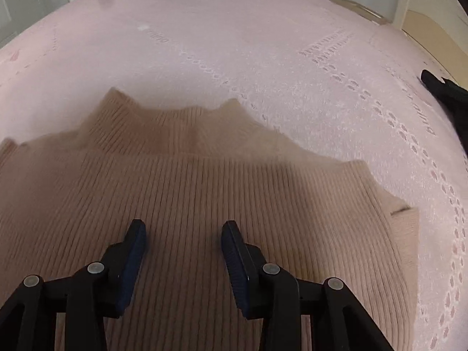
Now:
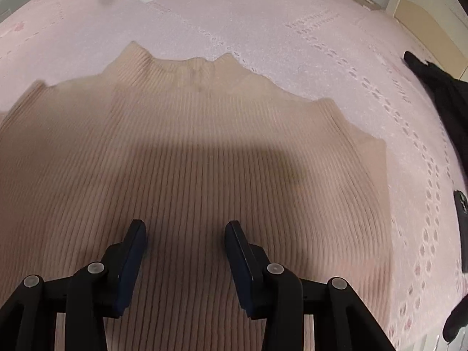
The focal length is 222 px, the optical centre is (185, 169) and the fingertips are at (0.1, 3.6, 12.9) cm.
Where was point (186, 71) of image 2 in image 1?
[180, 127]
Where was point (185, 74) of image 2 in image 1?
[179, 130]
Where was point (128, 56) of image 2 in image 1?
[110, 109]
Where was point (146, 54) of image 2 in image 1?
[130, 103]
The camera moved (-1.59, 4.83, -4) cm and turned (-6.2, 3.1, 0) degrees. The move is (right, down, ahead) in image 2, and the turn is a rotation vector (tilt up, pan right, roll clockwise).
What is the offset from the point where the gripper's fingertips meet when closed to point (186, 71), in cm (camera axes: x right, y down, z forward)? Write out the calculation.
Match in image 1: (180, 127)
Lens distortion: too large to triangulate
Depth ≈ 21.1 cm
Right of the camera ≈ 0.1 cm
Down from the camera ≈ -9.9 cm
From the fingertips = (right, down, depth) - fingertips = (0.1, -9.9, 21.1) - (0.1, 3.6, 12.9) = (0.0, -13.5, 8.2) cm
Between the fingers? no
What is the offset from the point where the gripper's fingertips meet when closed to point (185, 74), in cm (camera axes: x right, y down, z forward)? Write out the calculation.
Match in image 1: (179, 130)
Lens distortion: too large to triangulate
Depth ≈ 20.9 cm
Right of the camera ≈ 0.0 cm
Down from the camera ≈ -9.5 cm
From the fingertips = (right, down, depth) - fingertips = (0.0, -9.5, 20.9) - (0.1, 3.6, 12.9) = (-0.1, -13.1, 8.0) cm
Between the fingers? no
